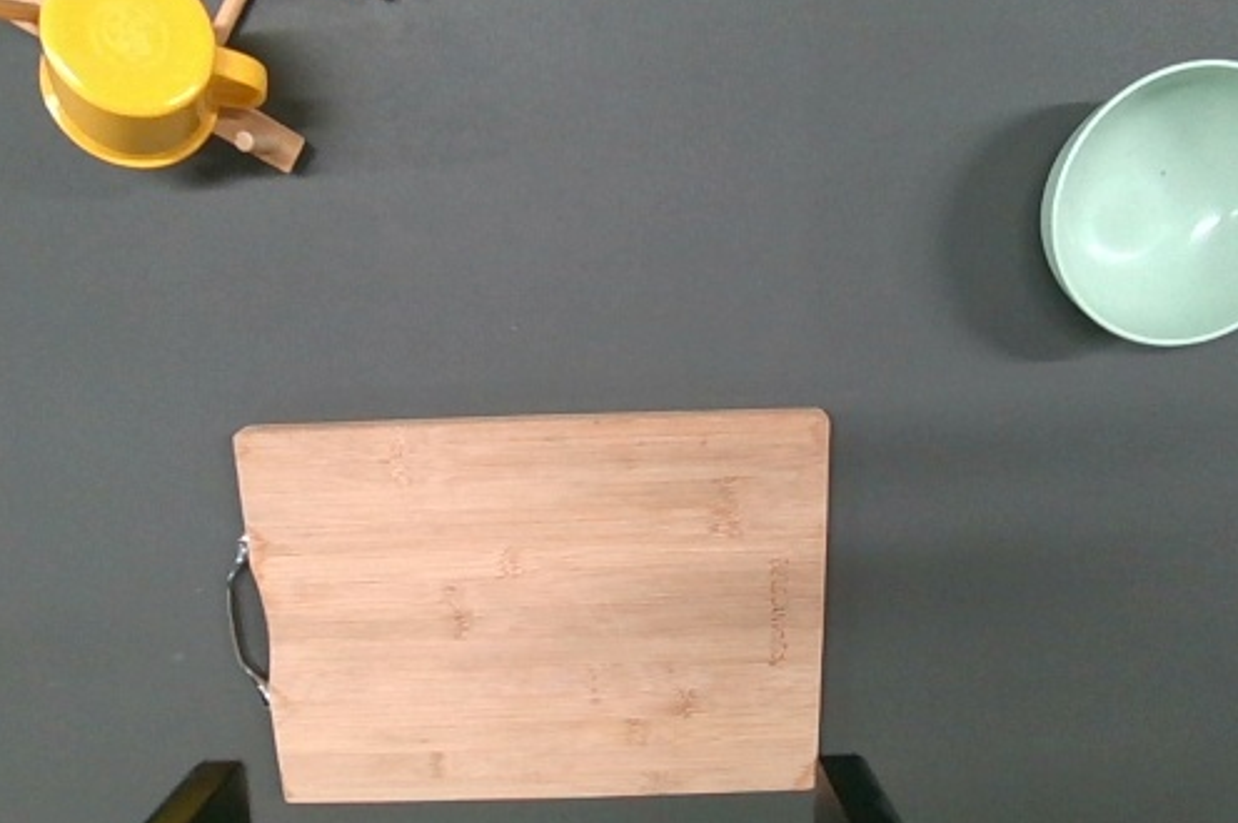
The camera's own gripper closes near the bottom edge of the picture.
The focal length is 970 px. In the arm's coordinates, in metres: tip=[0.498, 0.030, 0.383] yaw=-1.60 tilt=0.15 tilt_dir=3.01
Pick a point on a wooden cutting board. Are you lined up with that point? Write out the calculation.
Wooden cutting board: pixel (547, 604)
Spot straight below the gripper: (588, 400)
Gap right in the picture ≈ -0.026 m
Gap up in the picture ≈ -0.119 m
Picture right, in the arm's axes = (cos(yaw), sin(yaw)) = (cos(-1.60), sin(-1.60)) = (-0.029, -1.000)
Picture up, in the arm's axes = (-sin(yaw), cos(yaw)) = (1.000, -0.029)
Move = gap right × picture right + gap up × picture up = -0.026 × (-0.029, -1.000) + (-0.119) × (1.000, -0.029) = (-0.118, 0.029) m
Goal = tip + move = (0.498, 0.030) + (-0.118, 0.029) = (0.380, 0.059) m
Distance to move = √((-0.118)² + 0.029²) = 0.122 m
Lined up (within 0.02 m)? 0.122 ≥ 0.02, so no
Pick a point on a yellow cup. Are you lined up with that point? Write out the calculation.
Yellow cup: pixel (136, 76)
Spot straight below the gripper: (588, 400)
Gap right in the picture ≈ -0.181 m
Gap up in the picture ≈ 0.161 m
Picture right, in the arm's axes = (cos(yaw), sin(yaw)) = (cos(-1.60), sin(-1.60)) = (-0.029, -1.000)
Picture up, in the arm's axes = (-sin(yaw), cos(yaw)) = (1.000, -0.029)
Move = gap right × picture right + gap up × picture up = -0.181 × (-0.029, -1.000) + 0.161 × (1.000, -0.029) = (0.166, 0.176) m
Goal = tip + move = (0.498, 0.030) + (0.166, 0.176) = (0.664, 0.206) m
Distance to move = √(0.166² + 0.176²) = 0.242 m
Lined up (within 0.02 m)? 0.242 ≥ 0.02, so no
